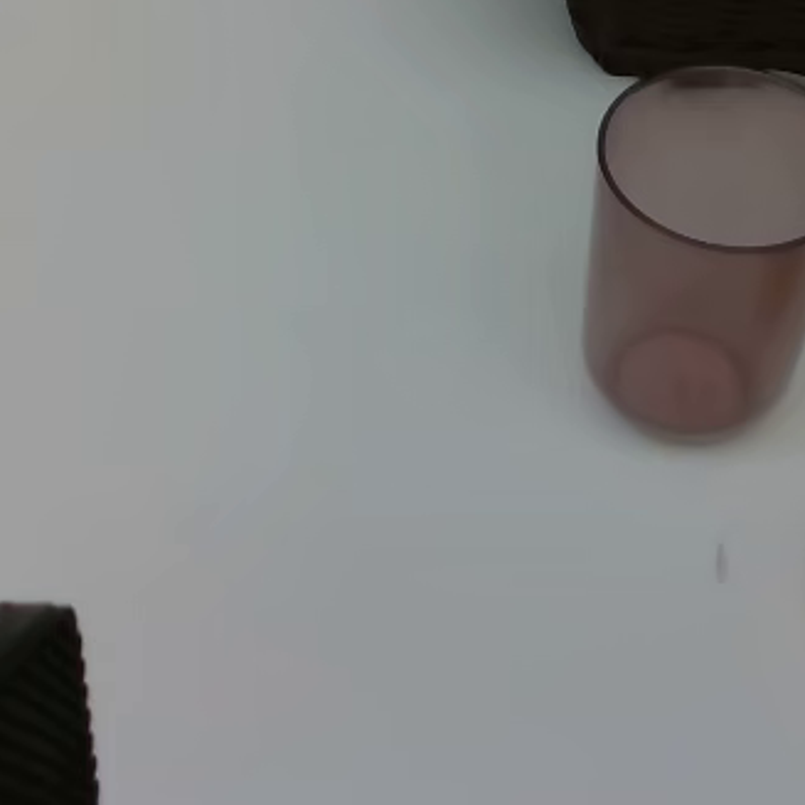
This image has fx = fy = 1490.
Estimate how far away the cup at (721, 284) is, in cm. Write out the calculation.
Actual size: about 10.9 cm
Edges: (710, 437), (737, 69)
Size in the image = sqrt((737 - 710)^2 + (437 - 69)^2) = 369 px
Distance from the camera = focal length * actual size / size in the image = 1490 * 10.9 / 369 = 44.0 cm
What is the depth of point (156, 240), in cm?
50.2
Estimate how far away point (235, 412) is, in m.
0.458
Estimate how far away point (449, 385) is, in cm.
46.9
